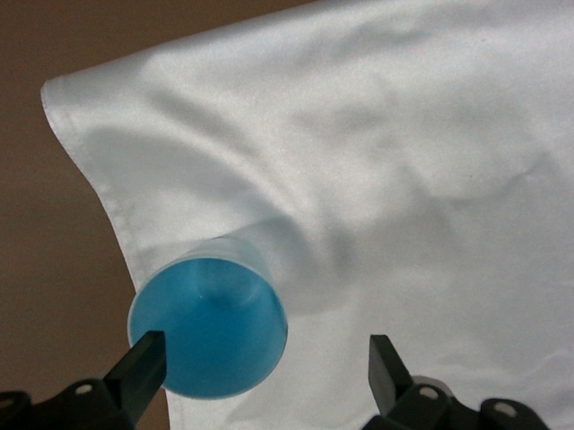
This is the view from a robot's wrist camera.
Find the left/right offset of the translucent blue cup at (211, 324) relative to the tips of the gripper. In cm, please. Tell me briefly.
4.2 cm left or so.
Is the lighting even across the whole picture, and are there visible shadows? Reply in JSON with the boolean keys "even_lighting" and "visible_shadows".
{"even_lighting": false, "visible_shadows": true}
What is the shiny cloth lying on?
The cloth is lying on a plain brown surface.
What forward advance puts the fingertips level with the translucent blue cup at (211, 324) (cm)? Tell me briefly.
About 6.3 cm, forward only.
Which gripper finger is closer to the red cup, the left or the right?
The left finger is closer, but the cup is blue, not red.
